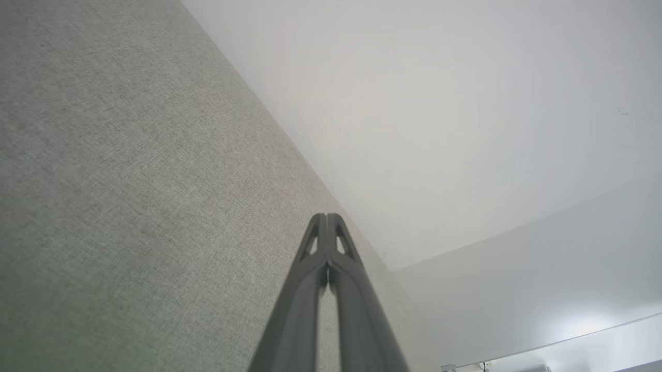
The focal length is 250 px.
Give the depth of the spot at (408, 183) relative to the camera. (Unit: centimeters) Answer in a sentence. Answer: The spot at (408, 183) has a depth from the camera of 67.9 cm.
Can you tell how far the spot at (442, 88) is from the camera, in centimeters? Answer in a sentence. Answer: The spot at (442, 88) appears at a camera distance of 54.3 cm.
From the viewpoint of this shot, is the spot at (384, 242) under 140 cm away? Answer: yes
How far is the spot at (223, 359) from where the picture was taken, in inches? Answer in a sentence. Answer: From the lens, the spot at (223, 359) is about 6.5 in away.
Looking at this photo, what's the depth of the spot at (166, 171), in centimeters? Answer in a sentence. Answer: The spot at (166, 171) appears at a camera distance of 19.2 cm.
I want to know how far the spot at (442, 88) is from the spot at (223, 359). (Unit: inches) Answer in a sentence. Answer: The vector from the spot at (442, 88) to the spot at (223, 359) has a length of 23.0 in.
